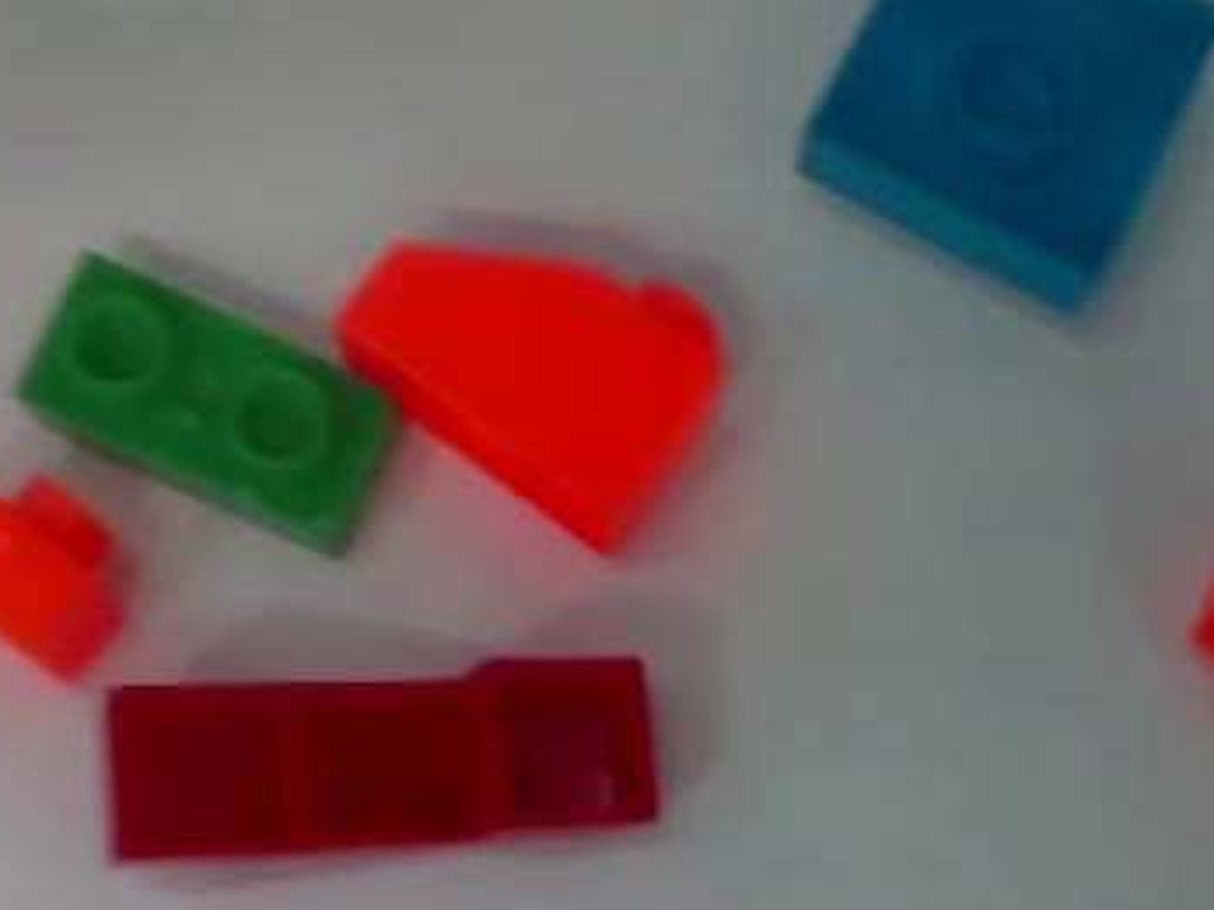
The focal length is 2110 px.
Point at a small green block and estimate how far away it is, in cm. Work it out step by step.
Pixel: (152, 376)
Edge pixels: (50, 328), (373, 479)
Size in the image = √((373 − 50)² + (479 − 328)²) = 357 px
Real size ≈ 3.2 cm
Depth = focal length × real size / size in the image = 2110 × 3.2 / 357 = 18.9 cm
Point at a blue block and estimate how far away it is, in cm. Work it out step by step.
Pixel: (1005, 103)
Edge pixels: (871, 16), (1156, 166)
Size in the image = √((1156 − 871)² + (166 − 16)²) = 322 px
Real size ≈ 3.1 cm
Depth = focal length × real size / size in the image = 2110 × 3.1 / 322 = 20.3 cm
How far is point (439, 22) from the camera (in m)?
0.214
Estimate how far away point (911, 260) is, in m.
0.215
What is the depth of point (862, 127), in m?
0.204
